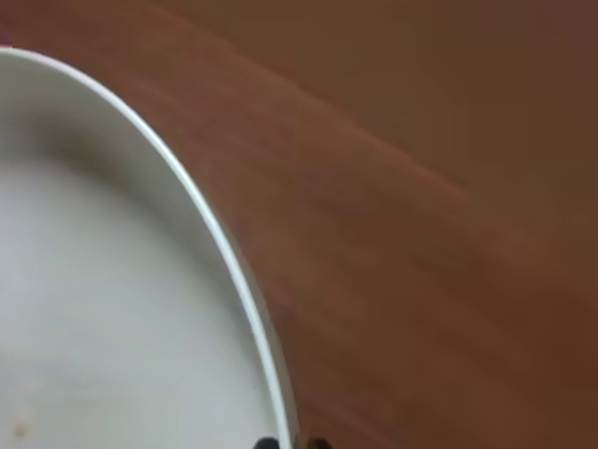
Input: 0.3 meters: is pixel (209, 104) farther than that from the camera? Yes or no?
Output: yes
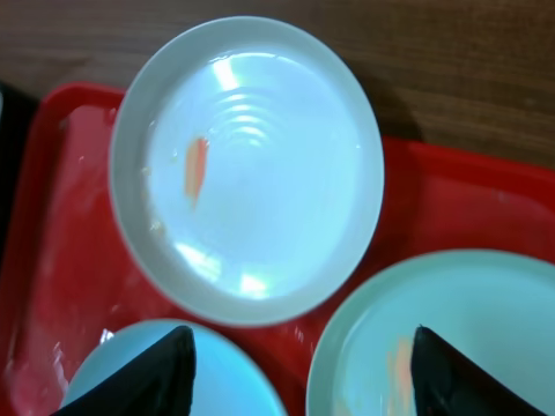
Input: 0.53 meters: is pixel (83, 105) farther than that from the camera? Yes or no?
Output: no
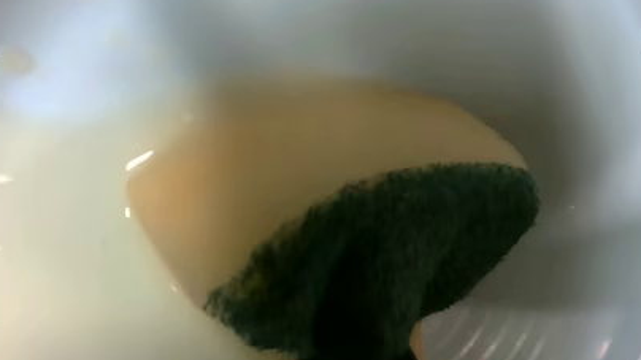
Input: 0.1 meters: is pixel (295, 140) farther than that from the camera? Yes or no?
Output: no
